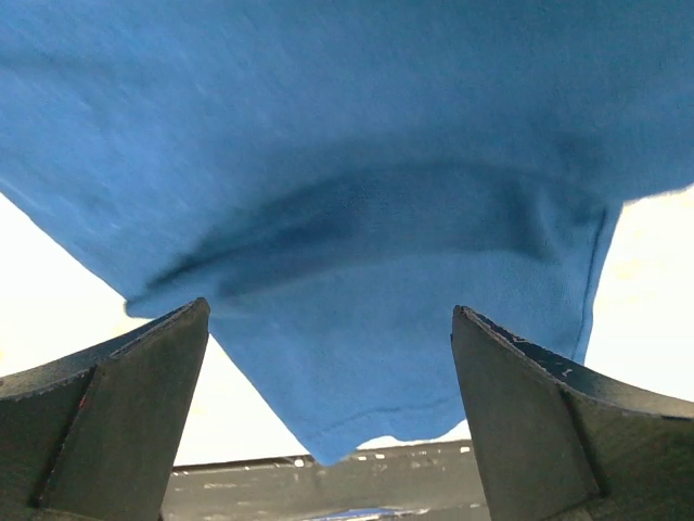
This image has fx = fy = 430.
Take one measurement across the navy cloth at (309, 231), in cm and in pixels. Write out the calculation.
Actual span ≈ 22.9 cm
Edges: (46, 231), (612, 231)
Span in pixels = 612 − 46 = 566 px
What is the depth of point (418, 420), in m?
0.240
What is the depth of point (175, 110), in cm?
14.4
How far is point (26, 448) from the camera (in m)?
0.066
